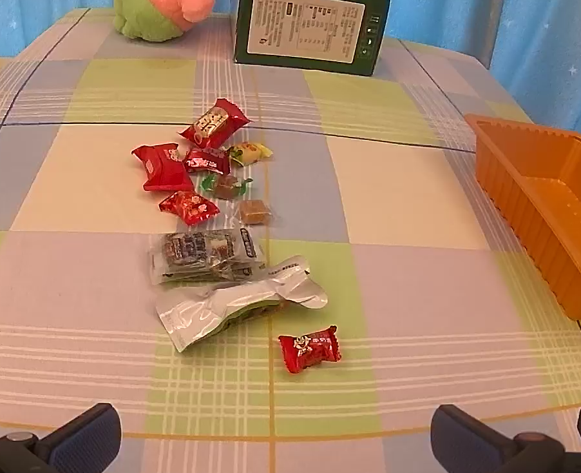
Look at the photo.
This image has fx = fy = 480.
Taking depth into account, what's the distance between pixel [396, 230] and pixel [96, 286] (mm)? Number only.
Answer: 265
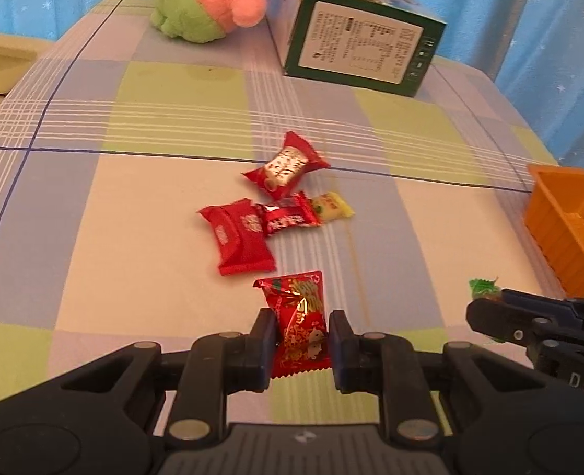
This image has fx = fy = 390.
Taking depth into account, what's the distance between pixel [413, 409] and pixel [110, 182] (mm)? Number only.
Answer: 310
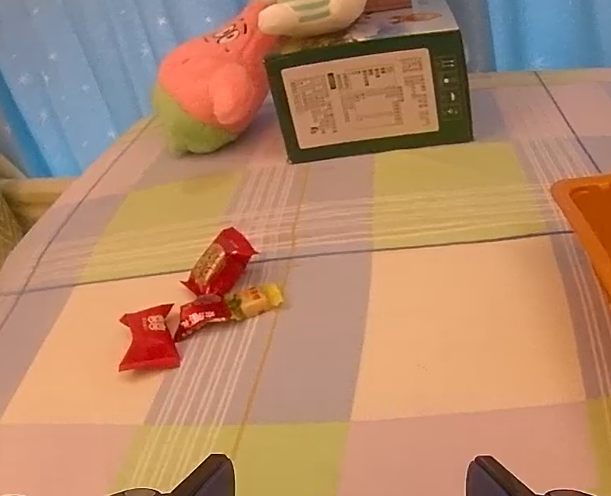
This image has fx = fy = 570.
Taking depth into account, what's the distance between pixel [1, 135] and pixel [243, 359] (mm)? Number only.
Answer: 1372
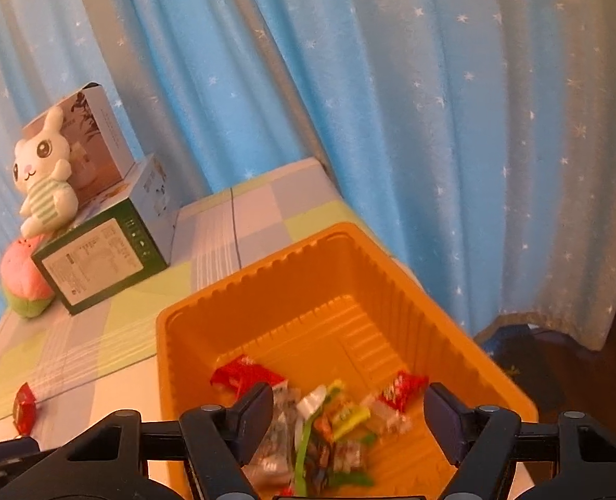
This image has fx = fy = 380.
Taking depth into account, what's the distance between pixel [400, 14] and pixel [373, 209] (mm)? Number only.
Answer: 449
